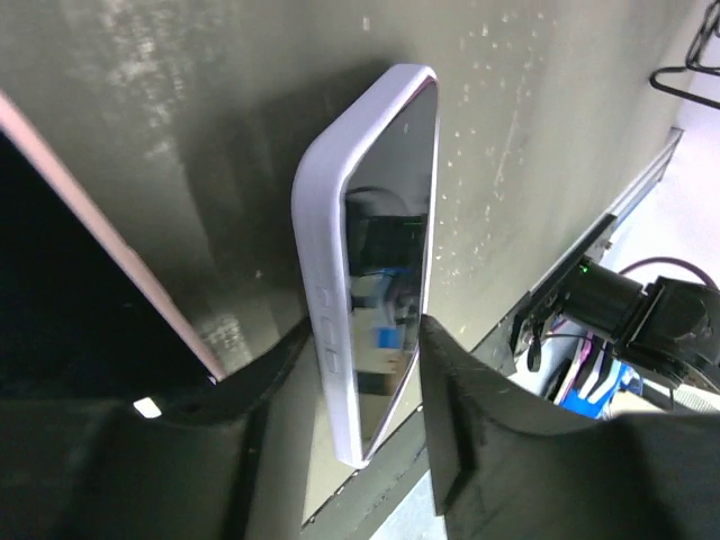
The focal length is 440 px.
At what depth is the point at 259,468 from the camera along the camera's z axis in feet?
0.220

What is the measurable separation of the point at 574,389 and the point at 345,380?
2.579 feet

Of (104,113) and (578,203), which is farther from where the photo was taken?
(578,203)

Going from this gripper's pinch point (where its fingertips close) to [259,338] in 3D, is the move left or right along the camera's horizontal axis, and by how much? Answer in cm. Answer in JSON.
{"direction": "left", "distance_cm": 3.7}

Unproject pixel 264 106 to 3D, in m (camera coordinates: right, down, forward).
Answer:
(-0.025, -0.041, 0.109)

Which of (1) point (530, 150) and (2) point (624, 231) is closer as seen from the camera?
(1) point (530, 150)

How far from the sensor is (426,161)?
141 mm

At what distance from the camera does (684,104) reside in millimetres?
545

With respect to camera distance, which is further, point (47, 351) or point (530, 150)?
point (530, 150)

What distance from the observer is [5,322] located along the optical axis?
0.255ft

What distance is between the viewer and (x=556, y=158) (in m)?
0.282

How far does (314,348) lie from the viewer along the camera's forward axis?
0.131 m

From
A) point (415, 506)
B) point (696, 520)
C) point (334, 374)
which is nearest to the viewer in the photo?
point (696, 520)

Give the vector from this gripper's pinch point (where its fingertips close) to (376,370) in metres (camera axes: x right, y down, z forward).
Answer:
(0.003, 0.015, 0.003)

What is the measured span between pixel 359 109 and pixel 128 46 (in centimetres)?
5.1

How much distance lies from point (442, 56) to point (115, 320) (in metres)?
0.130

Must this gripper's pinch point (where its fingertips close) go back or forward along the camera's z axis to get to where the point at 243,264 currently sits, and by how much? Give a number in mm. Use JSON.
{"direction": "back", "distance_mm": 20}

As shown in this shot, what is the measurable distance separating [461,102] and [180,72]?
11.5 cm

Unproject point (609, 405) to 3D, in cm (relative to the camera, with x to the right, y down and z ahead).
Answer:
(50.1, 27.7, 89.6)

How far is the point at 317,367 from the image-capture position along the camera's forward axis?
5.36 inches

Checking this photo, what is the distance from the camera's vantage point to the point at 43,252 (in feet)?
0.252

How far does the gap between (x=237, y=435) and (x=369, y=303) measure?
73 mm

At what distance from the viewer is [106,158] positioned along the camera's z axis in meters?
0.088

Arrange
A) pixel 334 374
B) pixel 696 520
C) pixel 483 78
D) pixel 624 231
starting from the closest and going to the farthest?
pixel 696 520
pixel 334 374
pixel 483 78
pixel 624 231

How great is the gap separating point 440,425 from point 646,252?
73.9 centimetres

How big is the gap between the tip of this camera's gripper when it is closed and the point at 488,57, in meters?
0.116

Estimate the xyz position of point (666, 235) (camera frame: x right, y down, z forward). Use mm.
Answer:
(454, -53, 657)
